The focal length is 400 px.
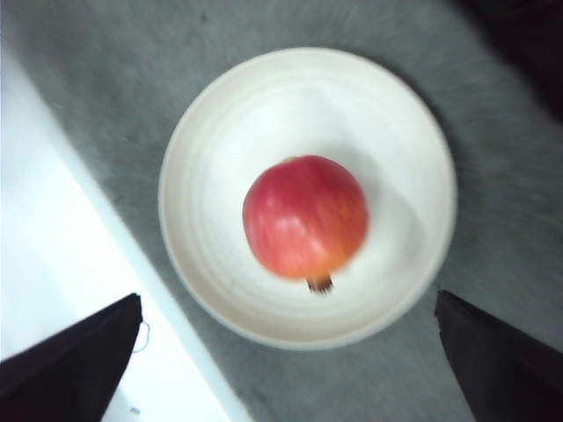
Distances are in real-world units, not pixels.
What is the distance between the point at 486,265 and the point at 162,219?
228mm

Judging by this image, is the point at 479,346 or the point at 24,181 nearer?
the point at 479,346

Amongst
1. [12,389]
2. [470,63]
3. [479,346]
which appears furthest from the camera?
[470,63]

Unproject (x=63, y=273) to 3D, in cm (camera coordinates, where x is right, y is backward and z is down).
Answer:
(-19.4, -34.5, 5.5)

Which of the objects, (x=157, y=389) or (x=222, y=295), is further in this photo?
(x=157, y=389)

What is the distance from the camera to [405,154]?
263 mm

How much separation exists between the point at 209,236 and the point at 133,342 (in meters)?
0.197

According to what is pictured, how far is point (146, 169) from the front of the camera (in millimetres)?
324

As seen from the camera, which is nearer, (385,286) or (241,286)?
(385,286)

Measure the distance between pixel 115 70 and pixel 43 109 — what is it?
0.078 m

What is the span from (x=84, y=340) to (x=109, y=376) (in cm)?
1.3

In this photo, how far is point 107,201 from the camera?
33.4cm

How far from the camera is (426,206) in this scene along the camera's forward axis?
25.9 centimetres

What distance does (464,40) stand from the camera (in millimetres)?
264

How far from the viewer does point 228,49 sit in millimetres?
304

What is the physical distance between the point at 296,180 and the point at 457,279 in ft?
0.441

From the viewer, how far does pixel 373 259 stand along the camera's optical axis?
277 mm

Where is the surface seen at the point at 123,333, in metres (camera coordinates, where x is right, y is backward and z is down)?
(-0.043, -0.103, 0.032)

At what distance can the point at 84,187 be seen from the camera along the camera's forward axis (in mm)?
339

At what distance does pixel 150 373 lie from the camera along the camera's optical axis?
1.070ft

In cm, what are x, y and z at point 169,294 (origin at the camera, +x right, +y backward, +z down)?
(-9.7, -32.2, 6.9)

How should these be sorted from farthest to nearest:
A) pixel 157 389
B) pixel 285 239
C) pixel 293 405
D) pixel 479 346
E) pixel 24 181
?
pixel 24 181 > pixel 157 389 > pixel 293 405 > pixel 285 239 > pixel 479 346

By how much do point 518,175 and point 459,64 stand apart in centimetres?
8.3
